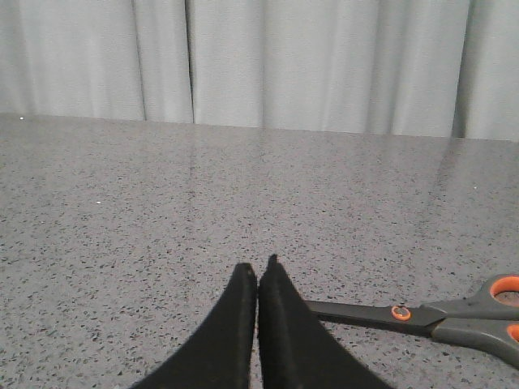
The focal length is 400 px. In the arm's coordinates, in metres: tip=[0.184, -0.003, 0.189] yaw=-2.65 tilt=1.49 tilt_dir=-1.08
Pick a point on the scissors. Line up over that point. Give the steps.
Scissors: pixel (422, 318)
Going straight down, the gripper lands: below the picture
Offset right in the picture ≈ 0.099 m
Offset up in the picture ≈ 0.081 m
Picture right, in the arm's axes = (cos(yaw), sin(yaw)) = (cos(-2.65), sin(-2.65)) = (-0.882, -0.472)
Picture up, in the arm's axes = (-sin(yaw), cos(yaw)) = (0.472, -0.882)
Move = offset right * picture right + offset up * picture up = 0.099 * (-0.882, -0.472) + 0.081 * (0.472, -0.882) = (-0.049, -0.118) m
Target = tip + move = (0.184, -0.003) + (-0.049, -0.118) = (0.135, -0.121) m
Length of the move = sqrt((-0.049)^2 + (-0.118)^2) = 0.128 m
Lined up to begin with (within 0.02 m)? 0.128 >= 0.02, so no
